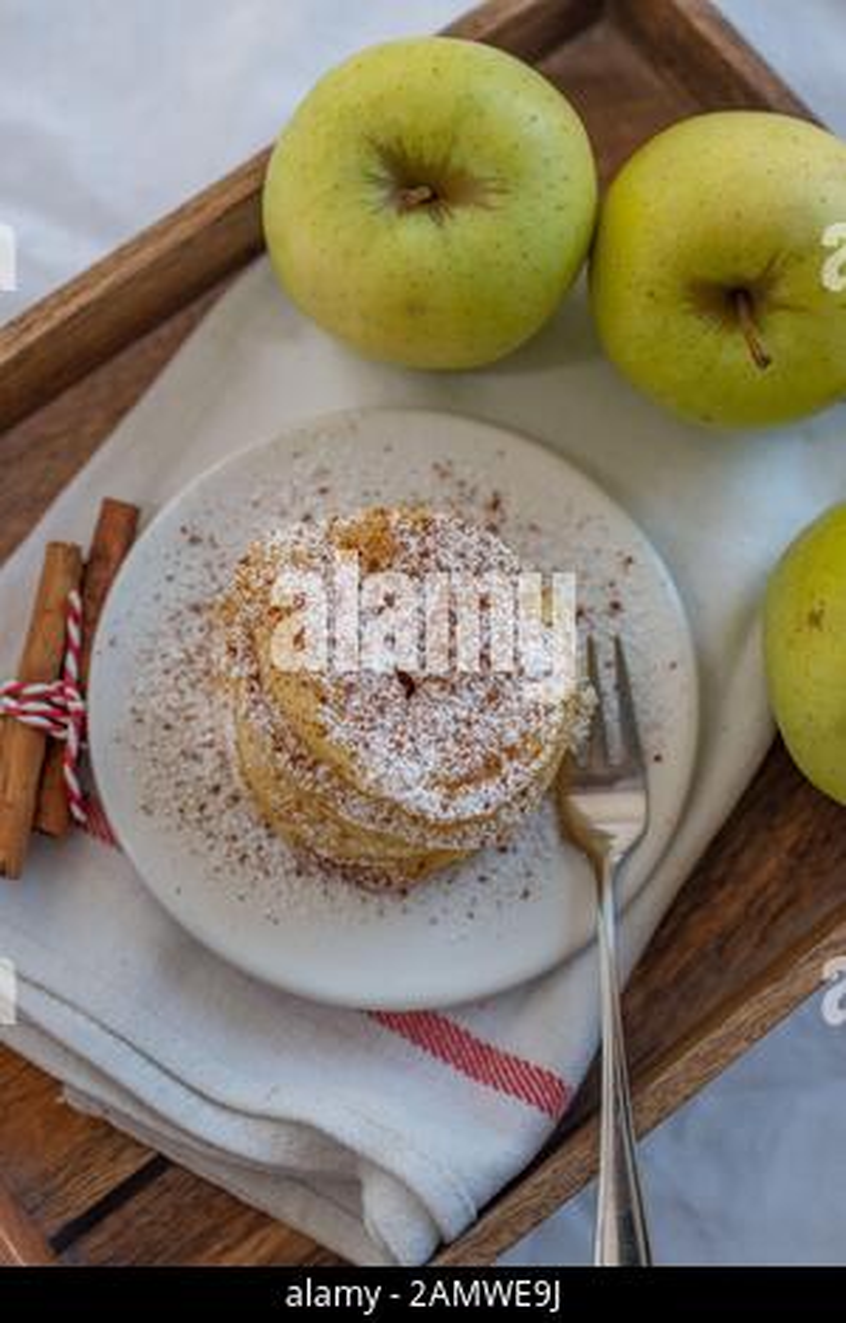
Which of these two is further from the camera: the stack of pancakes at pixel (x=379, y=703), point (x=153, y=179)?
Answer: point (x=153, y=179)
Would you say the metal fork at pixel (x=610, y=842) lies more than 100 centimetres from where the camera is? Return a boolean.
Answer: false
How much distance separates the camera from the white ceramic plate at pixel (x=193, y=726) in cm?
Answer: 64.0 centimetres
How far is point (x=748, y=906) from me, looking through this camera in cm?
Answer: 64.5 centimetres
